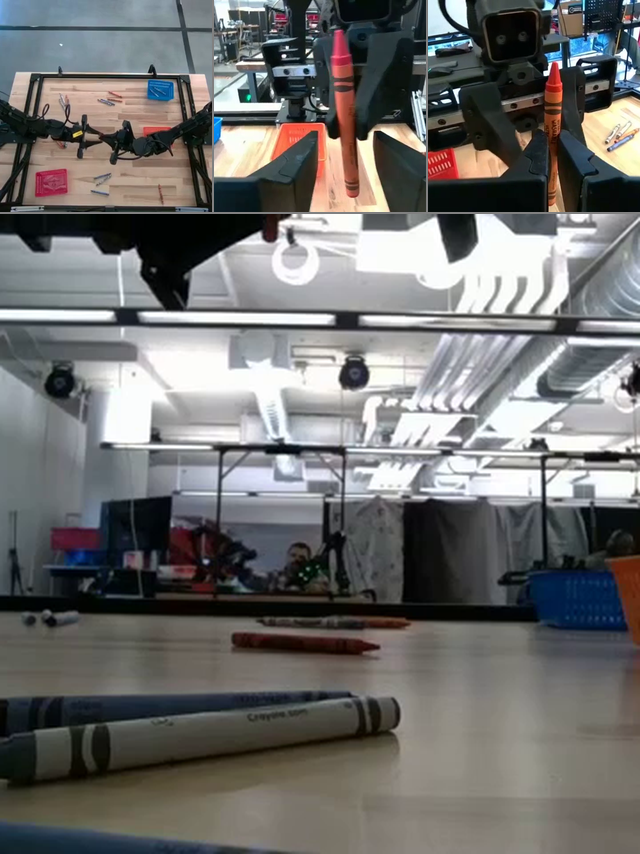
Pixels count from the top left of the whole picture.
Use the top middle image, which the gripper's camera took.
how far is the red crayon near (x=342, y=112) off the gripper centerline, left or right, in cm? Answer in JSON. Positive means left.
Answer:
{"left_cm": 0.4}
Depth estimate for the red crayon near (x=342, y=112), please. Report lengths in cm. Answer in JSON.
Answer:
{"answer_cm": 9.1}
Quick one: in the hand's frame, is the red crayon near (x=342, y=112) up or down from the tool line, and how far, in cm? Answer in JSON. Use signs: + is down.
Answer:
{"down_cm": -2.2}
